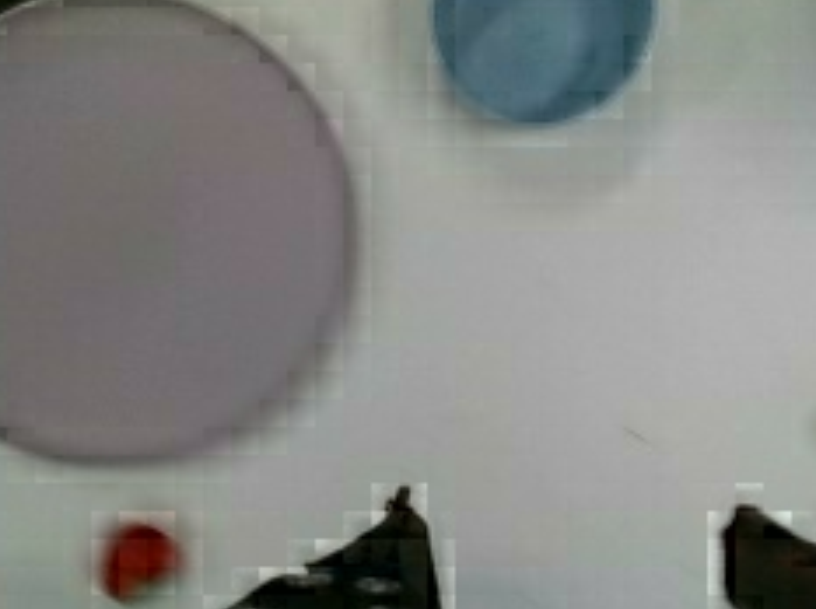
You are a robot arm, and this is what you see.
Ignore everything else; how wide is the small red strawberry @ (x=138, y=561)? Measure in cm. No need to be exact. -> 4 cm.
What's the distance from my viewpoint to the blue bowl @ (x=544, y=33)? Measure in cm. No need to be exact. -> 54 cm.
